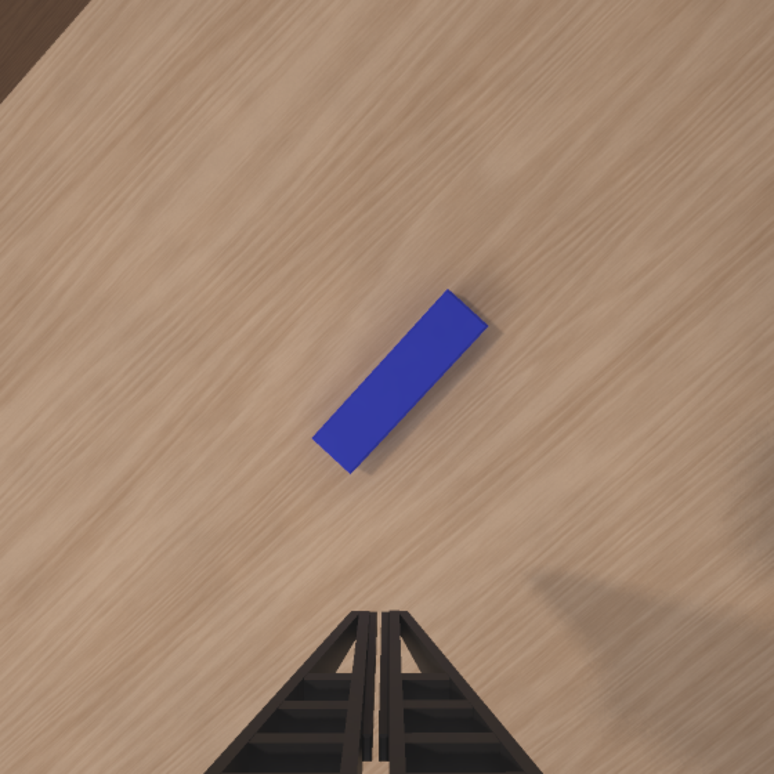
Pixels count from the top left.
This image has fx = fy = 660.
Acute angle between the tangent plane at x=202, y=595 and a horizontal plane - 0°
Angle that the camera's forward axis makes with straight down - 7°
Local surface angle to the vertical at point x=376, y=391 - 90°
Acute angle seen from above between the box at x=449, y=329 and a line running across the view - 48°
